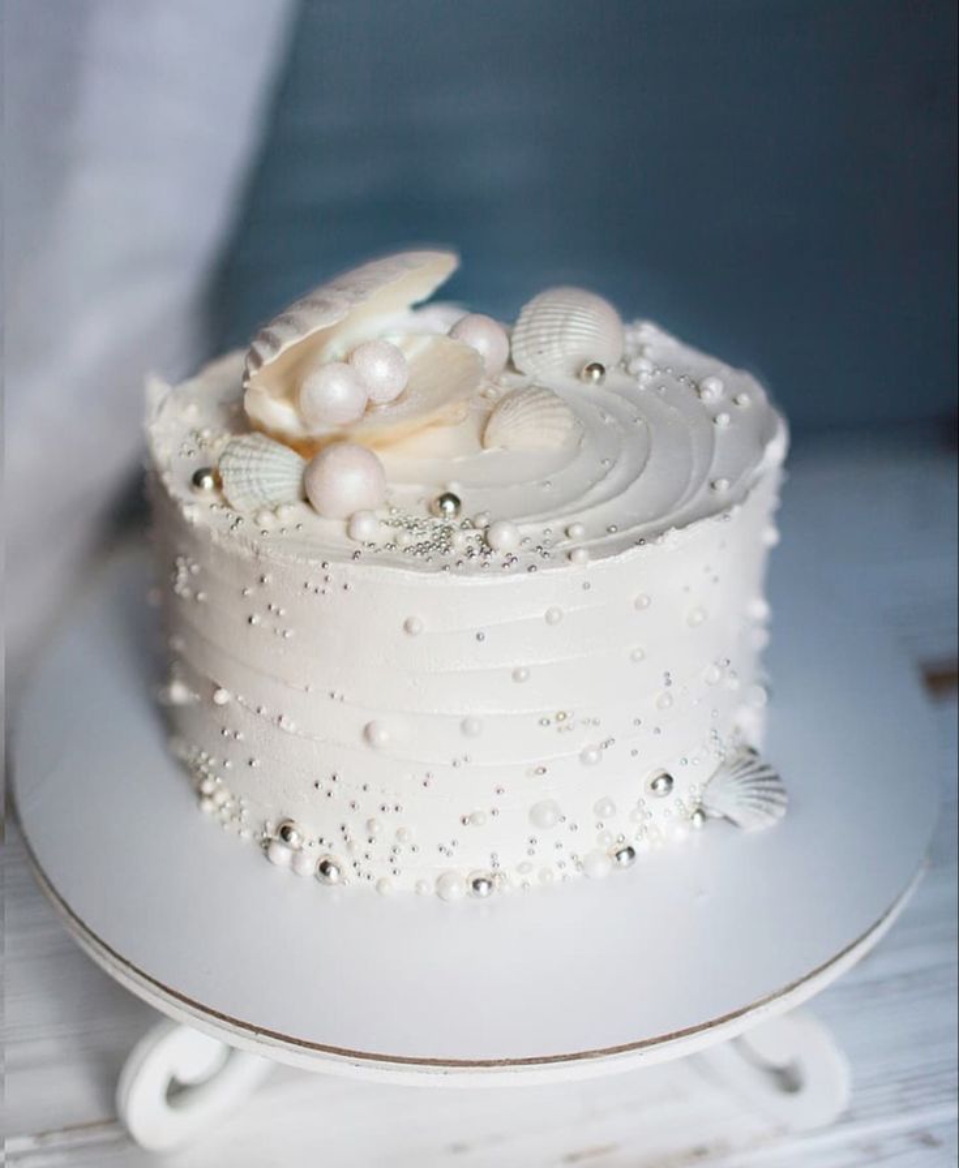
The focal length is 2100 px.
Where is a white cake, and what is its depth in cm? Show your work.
Pixel: (466, 585)
Endpoints: (153, 476), (763, 695)
Apparent size = sqrt((763 - 153)**2 + (695 - 476)**2) = 648 px
Real size ~ 17.6 cm
Depth = focal length * real size / apparent size = 2100 * 17.6 / 648 = 57.0 cm
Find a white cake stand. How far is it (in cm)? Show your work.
Pixel: (471, 957)
Endpoints: (47, 892), (902, 905)
Apparent size = sqrt((902 - 47)**2 + (905 - 892)**2) = 855 px
Real size ~ 23.4 cm
Depth = focal length * real size / apparent size = 2100 * 23.4 / 855 = 57.5 cm
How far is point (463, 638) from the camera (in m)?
0.539
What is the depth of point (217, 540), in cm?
55.8
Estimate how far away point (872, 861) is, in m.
0.592
